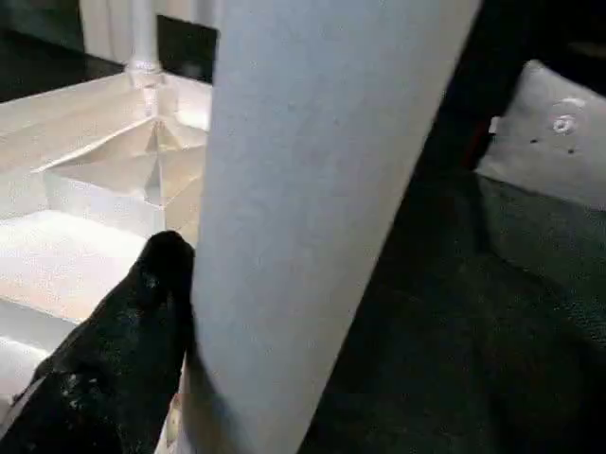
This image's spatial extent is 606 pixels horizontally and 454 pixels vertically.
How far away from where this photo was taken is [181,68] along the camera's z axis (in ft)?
2.675

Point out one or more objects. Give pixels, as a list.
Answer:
- leg [312,188]
